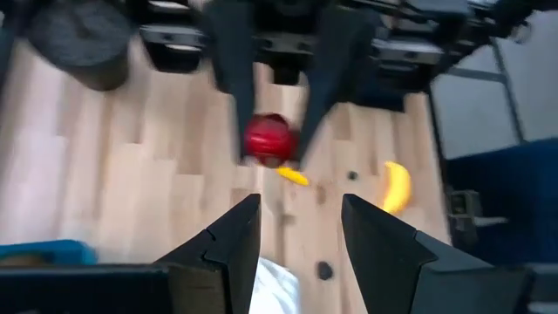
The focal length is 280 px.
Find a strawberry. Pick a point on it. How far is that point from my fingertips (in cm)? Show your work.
Where the fingertips would meet: at (306, 208), depth ≈ 11.0 cm
Strawberry: at (268, 138), depth ≈ 11.7 cm
Forward = object depth − fingertip depth = 11.7 − 11.0 = 0.7 cm
Right of the fingertips ≈ -1.5 cm
Down from the fingertips ≈ -2.8 cm
Total distance = √(forward² + right² + down²) = √(0.7² + (-1.5)² + (-2.8)²) = 3.3 cm
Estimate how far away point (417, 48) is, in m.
0.155
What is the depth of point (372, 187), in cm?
51.0
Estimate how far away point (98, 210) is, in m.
0.387
